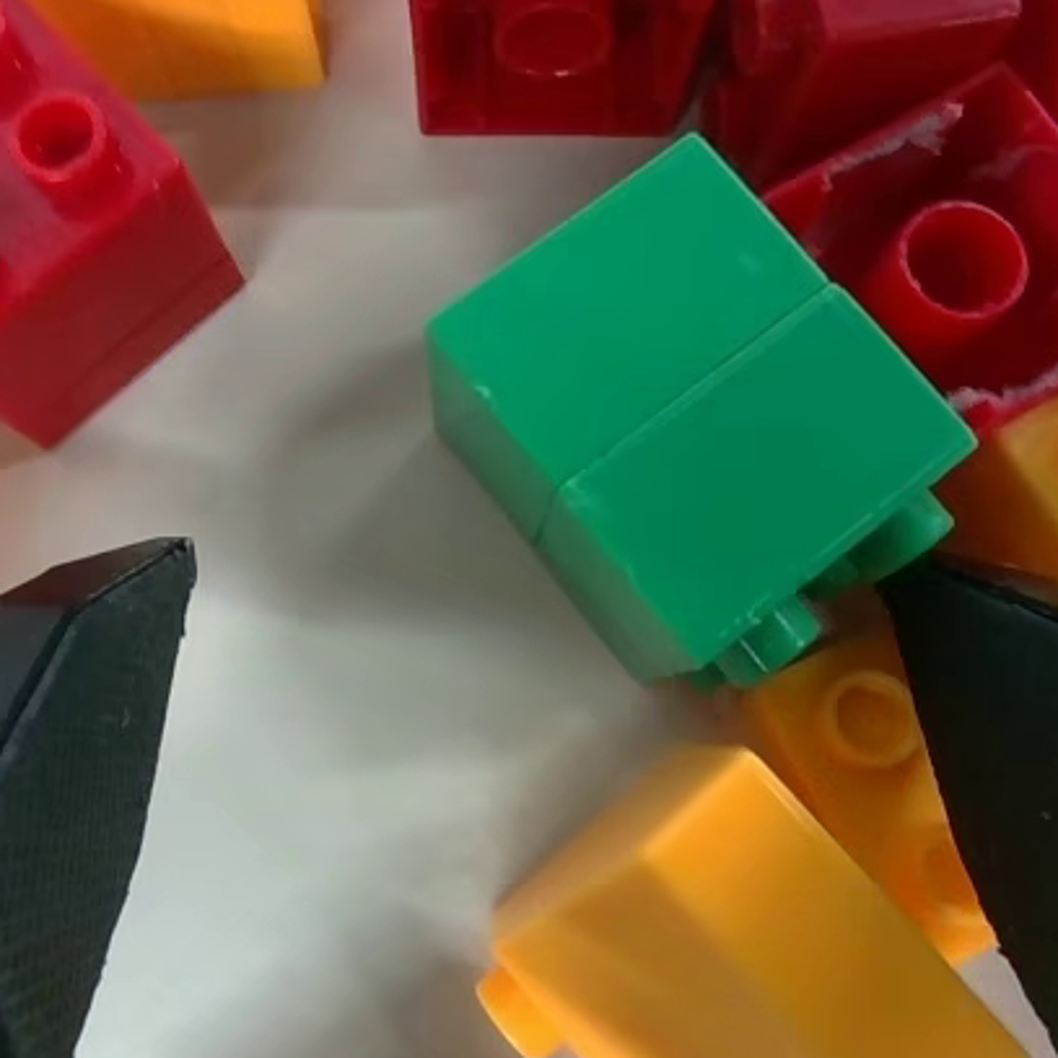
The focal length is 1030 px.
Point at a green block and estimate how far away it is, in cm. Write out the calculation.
Pixel: (605, 322)
Opposite edges: (536, 244), (672, 401)
Size in the image = √((672 - 536)² + (401 - 244)²) = 208 px
True size ≈ 1.9 cm
Depth = focal length × true size / size in the image = 1030 × 1.9 / 208 = 9.4 cm
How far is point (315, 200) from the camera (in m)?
0.123
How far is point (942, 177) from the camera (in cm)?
10.0
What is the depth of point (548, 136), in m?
0.122
